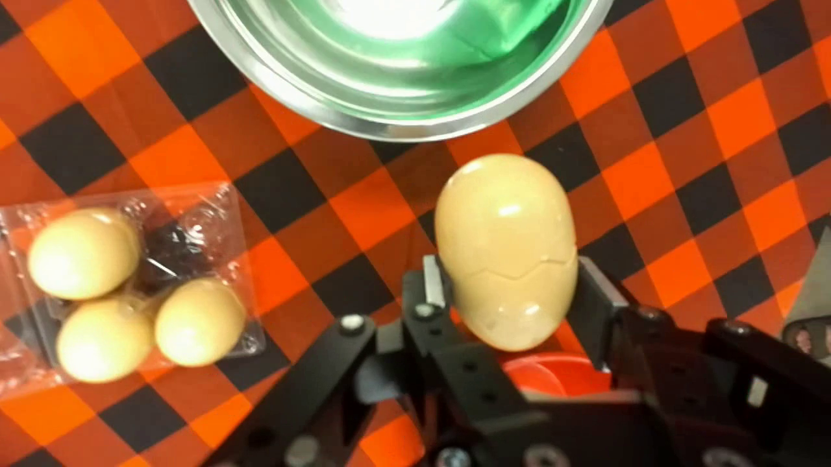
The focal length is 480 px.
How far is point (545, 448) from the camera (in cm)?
7.4
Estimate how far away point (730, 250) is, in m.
0.347
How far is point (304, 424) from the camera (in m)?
0.087
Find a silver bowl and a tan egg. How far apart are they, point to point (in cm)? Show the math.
Silver bowl: at (399, 70), depth ≈ 25.9 cm
Tan egg: at (85, 251), depth ≈ 23.4 cm
Offset in the image plane ≈ 18.2 cm
Depth offset = 25.9 - 23.4 = 2.5 cm
Distance = √(offset in the image plane² + depth offset²) = √(18.2² + 2.5²) = 18.4 cm
